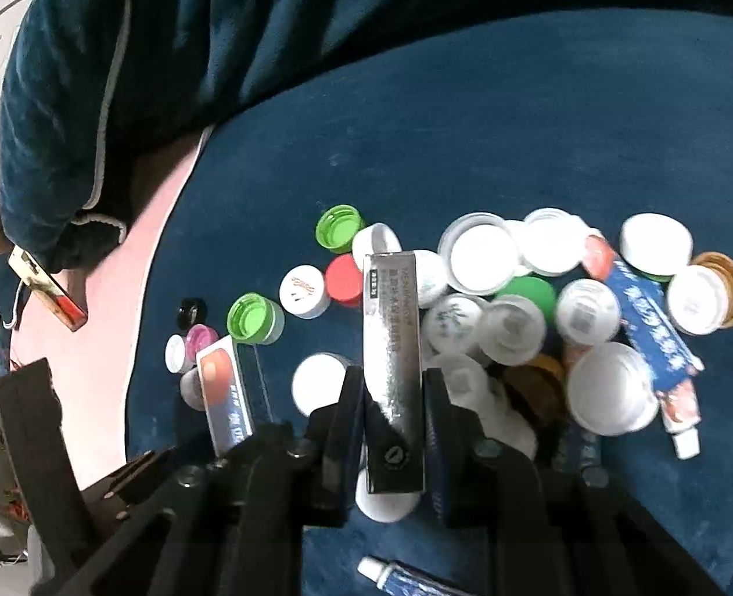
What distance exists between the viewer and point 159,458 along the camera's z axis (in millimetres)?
186

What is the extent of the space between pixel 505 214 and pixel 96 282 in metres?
0.48

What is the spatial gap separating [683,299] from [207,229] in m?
0.35

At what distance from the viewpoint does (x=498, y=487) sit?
6.4 cm

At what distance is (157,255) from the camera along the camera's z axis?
12.90 inches

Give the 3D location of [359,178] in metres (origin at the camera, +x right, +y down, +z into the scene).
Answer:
(-0.006, -0.085, 0.242)

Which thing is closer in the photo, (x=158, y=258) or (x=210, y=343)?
(x=210, y=343)

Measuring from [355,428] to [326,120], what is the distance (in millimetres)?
264

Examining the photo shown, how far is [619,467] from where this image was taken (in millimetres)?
126

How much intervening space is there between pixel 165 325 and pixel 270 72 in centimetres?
26.0

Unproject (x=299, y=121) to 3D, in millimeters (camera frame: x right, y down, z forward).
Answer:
(-63, -160, 293)

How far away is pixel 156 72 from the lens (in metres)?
0.25

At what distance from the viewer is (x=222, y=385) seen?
0.21 metres

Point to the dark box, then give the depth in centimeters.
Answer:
[392, 355], 11.6 centimeters

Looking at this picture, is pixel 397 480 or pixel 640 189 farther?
pixel 640 189

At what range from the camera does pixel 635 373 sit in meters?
0.12

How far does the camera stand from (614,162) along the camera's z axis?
0.547 ft
